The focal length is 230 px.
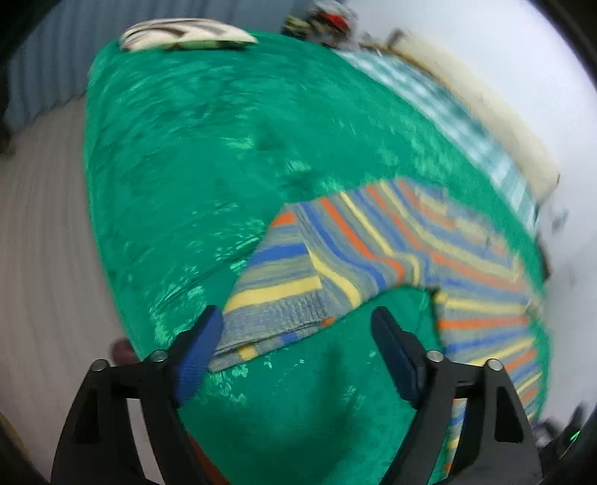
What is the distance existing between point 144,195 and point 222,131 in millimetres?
125

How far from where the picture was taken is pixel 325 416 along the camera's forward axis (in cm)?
12.4

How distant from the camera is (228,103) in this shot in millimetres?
272

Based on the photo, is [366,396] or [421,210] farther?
[421,210]

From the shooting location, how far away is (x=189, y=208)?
16.8cm

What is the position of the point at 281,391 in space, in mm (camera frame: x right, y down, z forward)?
(-9, 88, 126)

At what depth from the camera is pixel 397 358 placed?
0.263 feet

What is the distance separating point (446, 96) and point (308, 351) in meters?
1.772

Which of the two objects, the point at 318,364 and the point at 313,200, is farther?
the point at 313,200

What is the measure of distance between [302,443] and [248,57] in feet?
2.405

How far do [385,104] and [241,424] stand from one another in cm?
83.0

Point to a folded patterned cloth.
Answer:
(186,36)

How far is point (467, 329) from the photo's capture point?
20.5cm

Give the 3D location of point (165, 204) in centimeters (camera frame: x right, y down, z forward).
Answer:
(-10.6, -3.8, 16.2)

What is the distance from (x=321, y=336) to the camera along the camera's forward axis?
154 millimetres

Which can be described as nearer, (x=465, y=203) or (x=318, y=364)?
(x=318, y=364)

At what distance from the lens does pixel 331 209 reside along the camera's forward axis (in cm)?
21.2

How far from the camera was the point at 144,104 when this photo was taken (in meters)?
0.213
